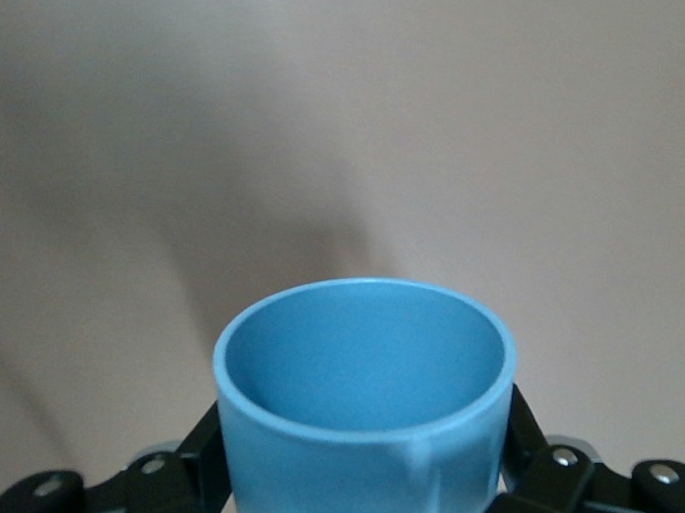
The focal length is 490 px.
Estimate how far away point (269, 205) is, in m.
0.234
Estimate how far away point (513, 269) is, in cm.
26.1
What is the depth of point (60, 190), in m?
0.215
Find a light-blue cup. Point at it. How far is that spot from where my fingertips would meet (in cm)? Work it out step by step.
Where the fingertips would meet: pixel (373, 402), depth ≈ 16.4 cm
Light-blue cup: pixel (365, 387), depth ≈ 17.4 cm
Forward = object depth − fingertip depth = 17.4 − 16.4 = 1.0 cm
Right of the fingertips ≈ -0.4 cm
Down from the fingertips ≈ -0.2 cm
Distance = √(forward² + right² + down²) = √(1.0² + (-0.4)² + (-0.2)²) = 1.1 cm
